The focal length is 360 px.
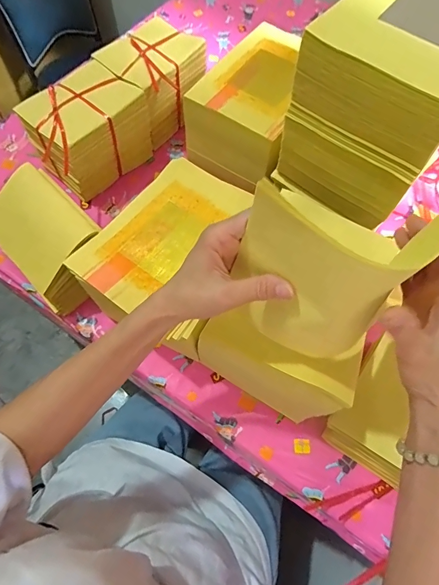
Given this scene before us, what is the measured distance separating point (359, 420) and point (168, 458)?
0.328 metres

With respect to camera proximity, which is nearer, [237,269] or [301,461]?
[237,269]

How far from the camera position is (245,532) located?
54.3cm

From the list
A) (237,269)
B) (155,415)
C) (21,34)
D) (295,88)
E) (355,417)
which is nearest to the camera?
(237,269)

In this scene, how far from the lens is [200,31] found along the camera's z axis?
830mm

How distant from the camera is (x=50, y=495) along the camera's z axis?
20.33 inches

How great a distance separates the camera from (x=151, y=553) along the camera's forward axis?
422mm

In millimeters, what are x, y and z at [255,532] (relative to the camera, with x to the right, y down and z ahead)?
(56, 367, 555)

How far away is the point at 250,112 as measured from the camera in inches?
20.67

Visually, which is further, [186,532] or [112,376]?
[186,532]

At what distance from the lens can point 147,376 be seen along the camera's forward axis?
1.653 feet

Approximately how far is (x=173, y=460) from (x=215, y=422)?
0.176m

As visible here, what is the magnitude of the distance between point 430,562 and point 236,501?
1.138 feet

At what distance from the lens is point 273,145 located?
1.671 feet

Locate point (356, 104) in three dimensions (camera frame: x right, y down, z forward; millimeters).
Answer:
(140, -191, 370)

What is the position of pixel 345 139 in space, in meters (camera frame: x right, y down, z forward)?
(0.141, -0.172, 0.408)

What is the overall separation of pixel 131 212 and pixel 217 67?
273 mm

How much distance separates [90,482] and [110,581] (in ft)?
1.040

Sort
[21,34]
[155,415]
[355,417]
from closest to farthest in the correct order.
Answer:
[355,417] → [155,415] → [21,34]

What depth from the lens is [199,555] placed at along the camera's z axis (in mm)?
451

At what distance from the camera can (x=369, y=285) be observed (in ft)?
0.770

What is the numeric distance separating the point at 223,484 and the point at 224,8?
1.034m

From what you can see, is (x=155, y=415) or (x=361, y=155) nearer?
(x=361, y=155)
